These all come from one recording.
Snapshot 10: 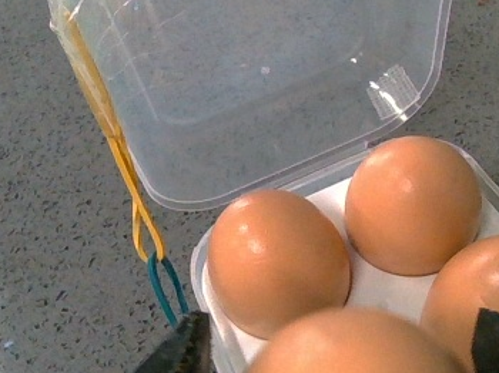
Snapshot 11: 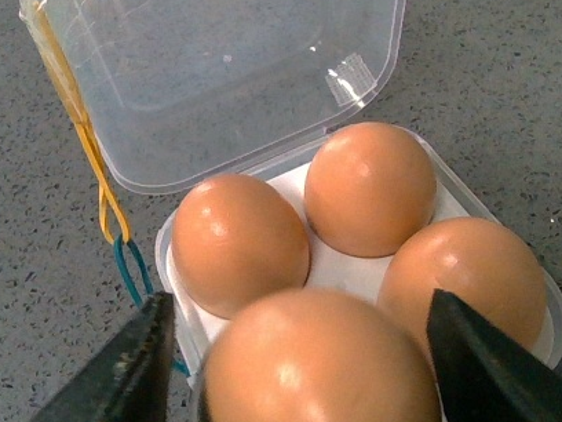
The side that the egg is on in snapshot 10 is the right.
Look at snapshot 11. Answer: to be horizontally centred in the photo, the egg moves left.
